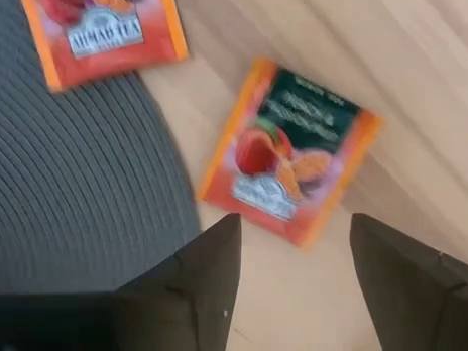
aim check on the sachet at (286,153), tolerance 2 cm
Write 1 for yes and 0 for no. 1
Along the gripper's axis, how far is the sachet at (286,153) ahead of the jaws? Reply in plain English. The gripper's remaining advance to be level with the sachet at (286,153) is 5.2 cm.
